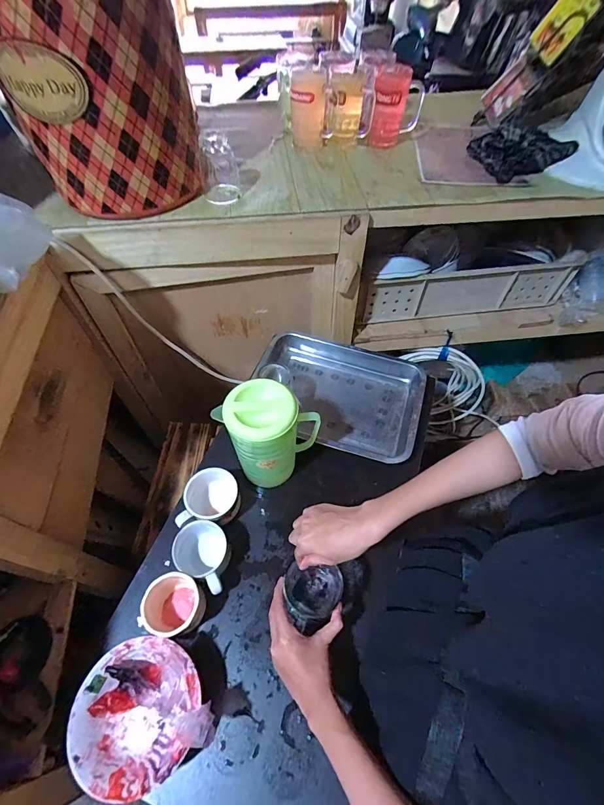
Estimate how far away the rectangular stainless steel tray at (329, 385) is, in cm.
77.1
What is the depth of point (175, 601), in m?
0.49
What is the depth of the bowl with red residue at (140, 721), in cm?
46.7
